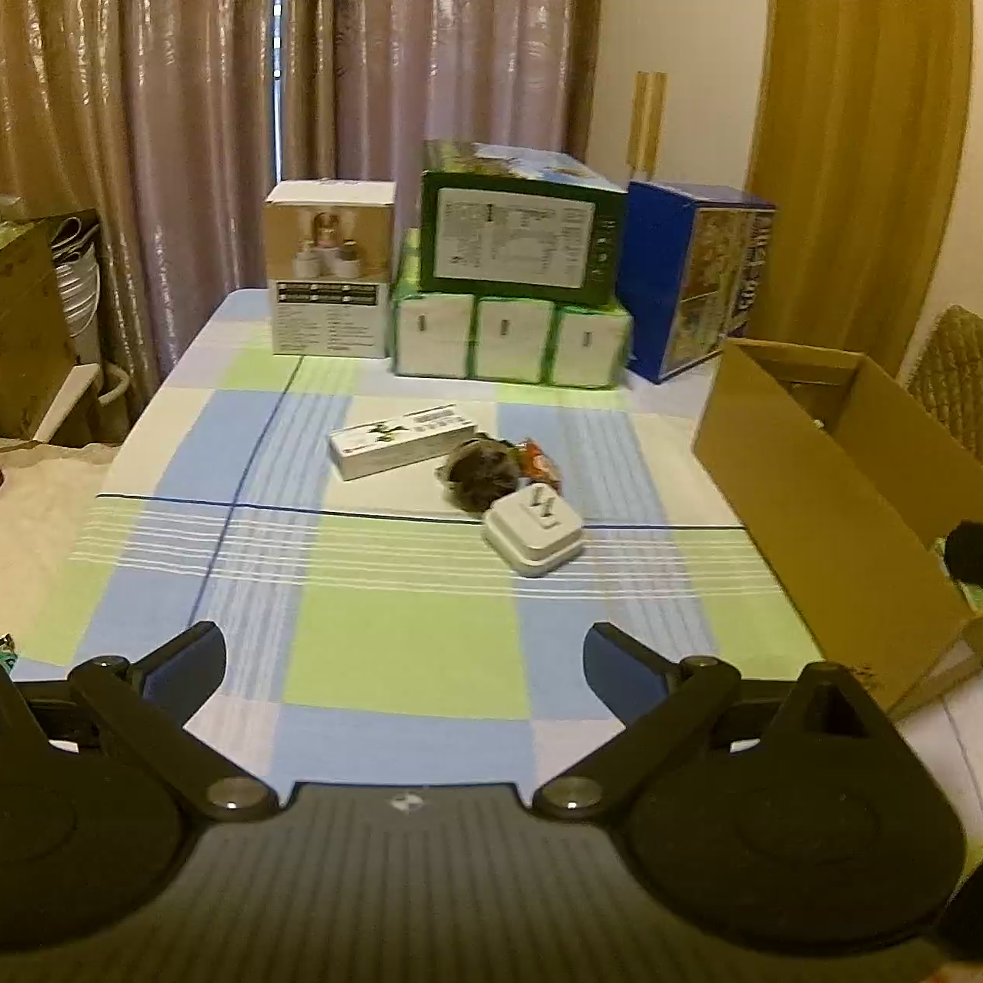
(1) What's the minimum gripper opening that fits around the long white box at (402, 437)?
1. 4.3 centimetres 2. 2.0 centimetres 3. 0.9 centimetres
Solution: 1
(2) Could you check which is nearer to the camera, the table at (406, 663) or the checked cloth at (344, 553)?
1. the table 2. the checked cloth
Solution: 1
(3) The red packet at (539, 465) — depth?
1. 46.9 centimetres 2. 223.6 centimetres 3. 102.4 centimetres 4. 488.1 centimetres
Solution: 1
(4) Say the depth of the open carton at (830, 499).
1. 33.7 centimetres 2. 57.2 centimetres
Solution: 1
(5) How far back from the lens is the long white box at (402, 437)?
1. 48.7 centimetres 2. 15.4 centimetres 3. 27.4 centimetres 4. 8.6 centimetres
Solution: 1
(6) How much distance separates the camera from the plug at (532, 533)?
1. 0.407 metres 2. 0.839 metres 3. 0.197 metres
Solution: 1
